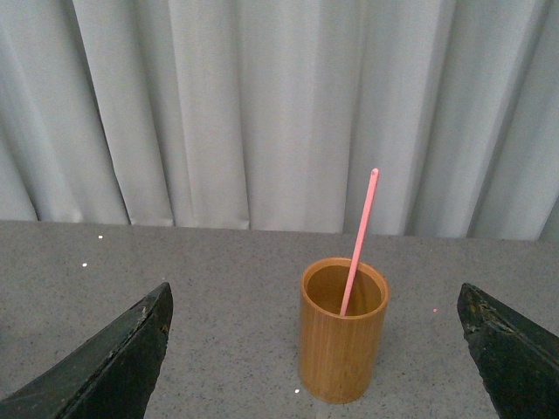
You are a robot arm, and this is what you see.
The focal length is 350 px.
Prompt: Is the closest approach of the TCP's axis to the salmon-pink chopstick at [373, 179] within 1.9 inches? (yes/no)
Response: No

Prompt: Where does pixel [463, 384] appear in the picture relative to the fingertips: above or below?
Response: Below

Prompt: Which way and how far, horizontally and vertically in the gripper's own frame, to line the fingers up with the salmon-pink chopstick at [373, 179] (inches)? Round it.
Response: Right: 3 inches, down: 3 inches

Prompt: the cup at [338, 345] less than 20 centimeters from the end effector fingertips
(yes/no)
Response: No

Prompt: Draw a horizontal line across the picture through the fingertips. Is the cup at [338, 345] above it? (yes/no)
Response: No

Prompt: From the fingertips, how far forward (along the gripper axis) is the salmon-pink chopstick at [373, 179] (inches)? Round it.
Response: 9 inches

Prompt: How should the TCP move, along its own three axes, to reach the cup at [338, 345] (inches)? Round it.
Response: Right: 2 inches, down: 7 inches, forward: 5 inches

